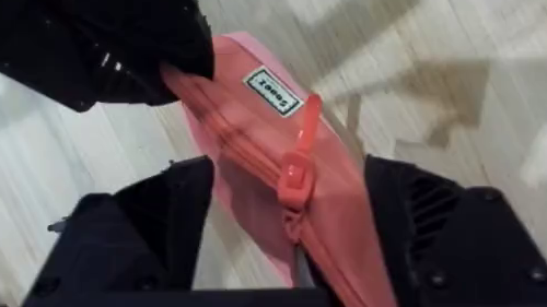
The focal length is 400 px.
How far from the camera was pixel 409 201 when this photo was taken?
0.486 ft

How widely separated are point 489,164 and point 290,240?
0.14 meters

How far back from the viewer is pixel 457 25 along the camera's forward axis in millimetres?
241

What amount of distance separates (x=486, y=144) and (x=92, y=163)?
0.32 metres

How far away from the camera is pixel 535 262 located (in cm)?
11.2

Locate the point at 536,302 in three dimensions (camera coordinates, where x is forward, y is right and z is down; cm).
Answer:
(10.1, 6.7, 3.8)

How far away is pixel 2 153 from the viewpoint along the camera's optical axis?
0.40 metres

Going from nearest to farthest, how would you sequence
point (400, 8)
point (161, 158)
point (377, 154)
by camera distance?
point (400, 8)
point (377, 154)
point (161, 158)

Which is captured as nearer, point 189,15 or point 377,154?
point 189,15

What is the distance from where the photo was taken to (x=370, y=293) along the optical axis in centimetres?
20.9

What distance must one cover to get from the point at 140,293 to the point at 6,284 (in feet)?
1.38

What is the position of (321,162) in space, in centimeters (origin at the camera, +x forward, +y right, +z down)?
(22.4, 2.7, 0.5)

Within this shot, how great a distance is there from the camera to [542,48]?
228mm

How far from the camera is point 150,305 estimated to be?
0.330ft

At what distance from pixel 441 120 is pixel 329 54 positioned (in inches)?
3.39

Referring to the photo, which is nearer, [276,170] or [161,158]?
[276,170]

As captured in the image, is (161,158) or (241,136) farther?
(161,158)

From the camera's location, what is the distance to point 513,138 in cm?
24.2

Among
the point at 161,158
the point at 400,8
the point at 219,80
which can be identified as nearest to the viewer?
the point at 219,80

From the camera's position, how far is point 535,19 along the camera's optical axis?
0.743 ft

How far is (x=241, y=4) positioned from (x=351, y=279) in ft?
0.66

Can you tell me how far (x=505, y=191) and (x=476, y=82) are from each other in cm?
7.2

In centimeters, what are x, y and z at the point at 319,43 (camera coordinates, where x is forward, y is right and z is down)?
(27.3, 3.2, -7.6)
